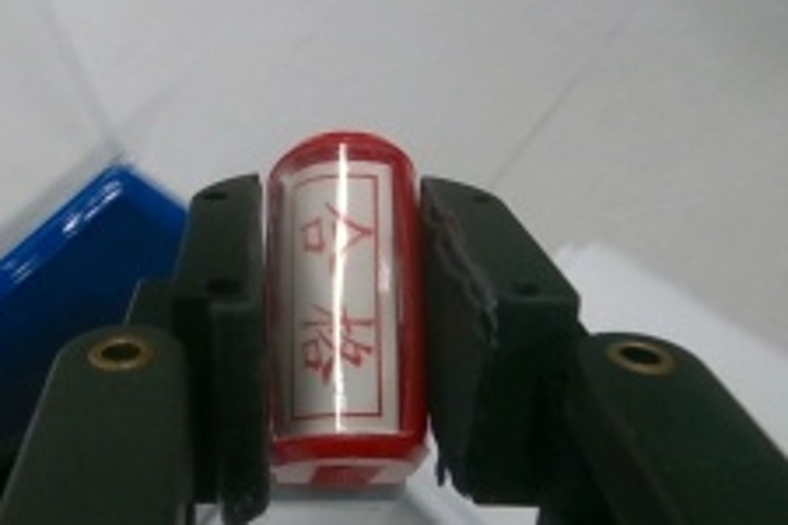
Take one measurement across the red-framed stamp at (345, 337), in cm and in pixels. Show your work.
Physical span ≈ 4.9 cm
Endpoints: (339, 134), (350, 487)
Span in the image = √((350 − 339)² + (487 − 134)²) = 353 px
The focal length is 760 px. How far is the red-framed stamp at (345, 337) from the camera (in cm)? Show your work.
Depth = focal length × physical span ÷ span in the image = 760 × 4.9 ÷ 353 = 10.5 cm
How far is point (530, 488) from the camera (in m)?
0.09
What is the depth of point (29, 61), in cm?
26.6
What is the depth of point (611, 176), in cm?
25.1
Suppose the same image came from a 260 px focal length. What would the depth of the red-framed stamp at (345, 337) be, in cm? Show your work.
Depth = focal length × physical span ÷ span in the image = 260 × 4.9 ÷ 353 = 3.6 cm
